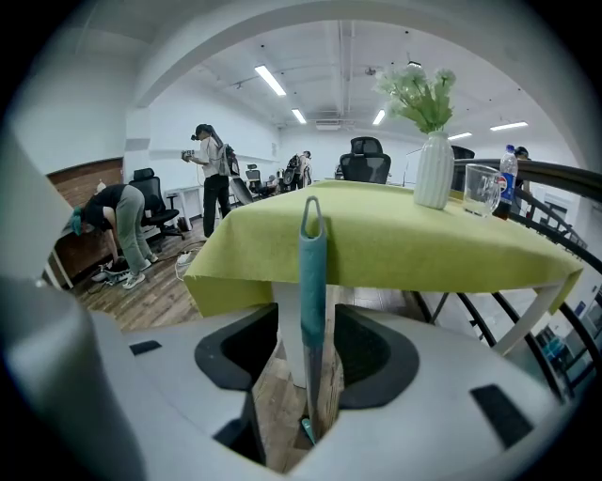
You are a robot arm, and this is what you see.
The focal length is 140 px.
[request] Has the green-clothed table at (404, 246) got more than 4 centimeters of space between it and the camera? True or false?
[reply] True
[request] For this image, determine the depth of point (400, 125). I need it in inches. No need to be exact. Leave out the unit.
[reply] 155
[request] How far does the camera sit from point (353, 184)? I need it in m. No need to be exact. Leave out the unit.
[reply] 0.38
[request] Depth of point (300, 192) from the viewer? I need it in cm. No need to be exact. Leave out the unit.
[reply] 25
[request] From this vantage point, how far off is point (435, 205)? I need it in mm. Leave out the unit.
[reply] 178
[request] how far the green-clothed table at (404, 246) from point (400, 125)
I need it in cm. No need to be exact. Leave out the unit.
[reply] 664
